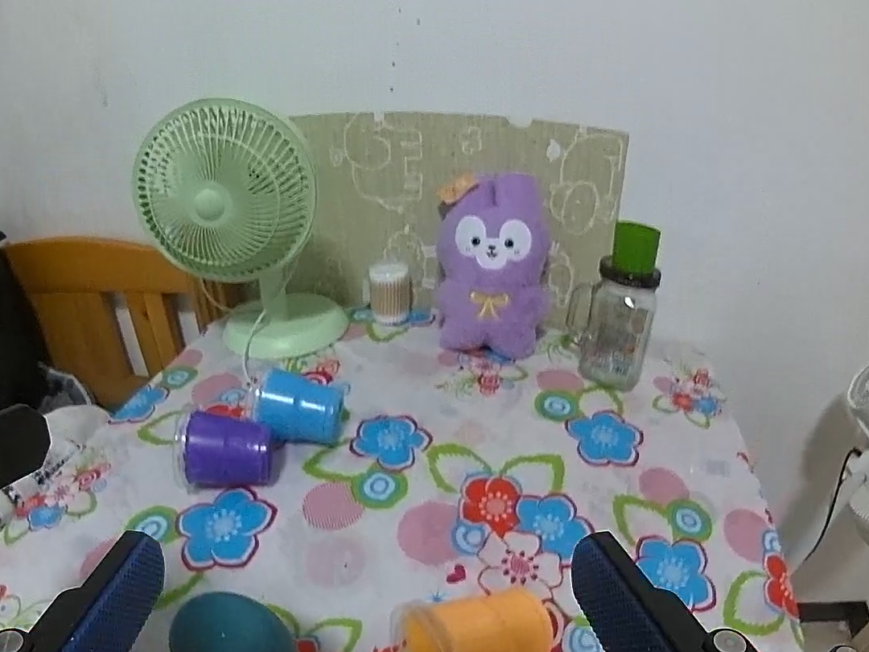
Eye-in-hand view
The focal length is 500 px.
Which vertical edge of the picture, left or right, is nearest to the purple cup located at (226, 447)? left
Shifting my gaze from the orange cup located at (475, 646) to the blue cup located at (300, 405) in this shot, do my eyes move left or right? left
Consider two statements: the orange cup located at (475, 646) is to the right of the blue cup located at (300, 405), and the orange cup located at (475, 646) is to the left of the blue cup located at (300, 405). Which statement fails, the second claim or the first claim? the second claim
